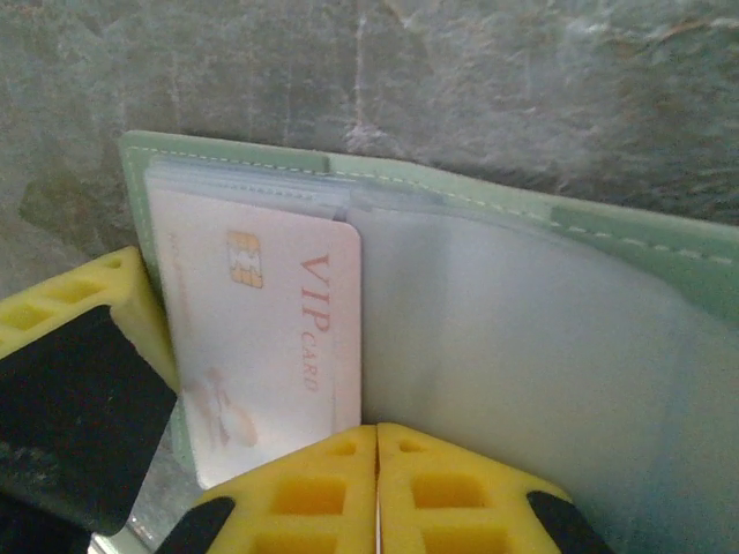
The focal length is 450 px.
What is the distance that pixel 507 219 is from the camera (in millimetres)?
70

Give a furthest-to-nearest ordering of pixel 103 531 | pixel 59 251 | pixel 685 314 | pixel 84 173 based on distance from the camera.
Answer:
pixel 59 251, pixel 84 173, pixel 103 531, pixel 685 314

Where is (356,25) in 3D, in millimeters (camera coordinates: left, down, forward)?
(3, -43, 77)

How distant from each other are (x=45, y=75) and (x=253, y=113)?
82mm

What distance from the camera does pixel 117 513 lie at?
10.4 centimetres

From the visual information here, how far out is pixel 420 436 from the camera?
0.082 metres

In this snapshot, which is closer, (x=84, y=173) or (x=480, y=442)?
(x=480, y=442)

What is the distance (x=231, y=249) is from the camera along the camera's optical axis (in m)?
0.097

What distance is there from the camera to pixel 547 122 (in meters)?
0.067

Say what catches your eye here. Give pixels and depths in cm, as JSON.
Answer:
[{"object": "sage-green card holder", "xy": [648, 245], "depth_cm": 6.2}, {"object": "pale pink VIP card", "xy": [271, 334], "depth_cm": 9.8}]

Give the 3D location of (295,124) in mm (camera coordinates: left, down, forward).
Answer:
(16, -30, 90)

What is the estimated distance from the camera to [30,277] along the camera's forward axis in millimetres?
177

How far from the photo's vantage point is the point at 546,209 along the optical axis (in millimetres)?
67

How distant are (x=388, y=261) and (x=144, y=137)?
0.075 meters

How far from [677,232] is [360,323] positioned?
5.3cm

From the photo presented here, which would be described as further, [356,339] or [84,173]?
[84,173]

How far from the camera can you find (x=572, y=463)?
74mm

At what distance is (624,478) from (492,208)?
0.156 ft
